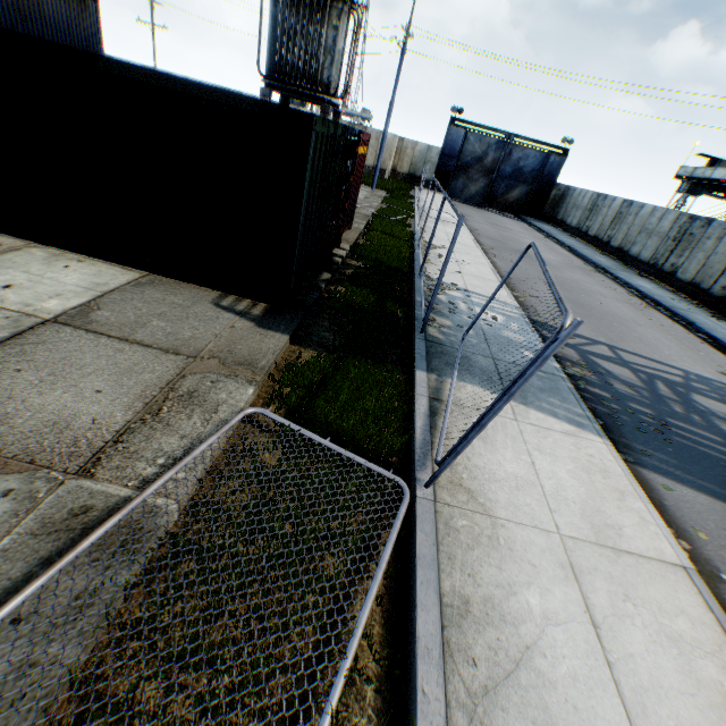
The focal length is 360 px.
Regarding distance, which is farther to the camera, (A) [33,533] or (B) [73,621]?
(A) [33,533]

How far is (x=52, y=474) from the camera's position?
3.03 metres

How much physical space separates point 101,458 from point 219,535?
1295mm

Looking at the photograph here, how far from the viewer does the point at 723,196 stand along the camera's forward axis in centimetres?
3078

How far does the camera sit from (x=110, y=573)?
2.54 m

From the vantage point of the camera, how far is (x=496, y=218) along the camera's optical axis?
29656 mm

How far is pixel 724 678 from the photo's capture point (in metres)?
2.90

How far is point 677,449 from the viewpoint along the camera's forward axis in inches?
238

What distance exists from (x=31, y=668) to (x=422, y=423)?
3891 millimetres

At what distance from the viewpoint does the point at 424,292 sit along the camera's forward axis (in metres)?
8.90

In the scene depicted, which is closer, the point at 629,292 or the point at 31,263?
the point at 31,263

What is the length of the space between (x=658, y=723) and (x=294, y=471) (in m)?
3.38

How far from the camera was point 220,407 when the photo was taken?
4.13m

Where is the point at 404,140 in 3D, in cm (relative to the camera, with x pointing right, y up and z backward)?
(385, 2072, -3375)

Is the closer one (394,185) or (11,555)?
(11,555)

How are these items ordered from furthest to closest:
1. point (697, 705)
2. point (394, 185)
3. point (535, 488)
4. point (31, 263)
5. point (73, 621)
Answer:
point (394, 185) > point (31, 263) > point (535, 488) > point (697, 705) > point (73, 621)

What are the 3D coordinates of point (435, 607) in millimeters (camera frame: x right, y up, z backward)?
(565, -1919, -2850)

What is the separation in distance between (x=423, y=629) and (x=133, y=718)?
1887 millimetres

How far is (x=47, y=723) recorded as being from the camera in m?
2.03

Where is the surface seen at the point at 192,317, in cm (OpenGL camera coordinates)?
(-265, 71, -563)

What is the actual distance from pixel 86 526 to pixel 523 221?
121 feet

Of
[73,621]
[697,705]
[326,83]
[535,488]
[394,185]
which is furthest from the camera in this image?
[394,185]

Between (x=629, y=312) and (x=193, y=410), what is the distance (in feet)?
49.2
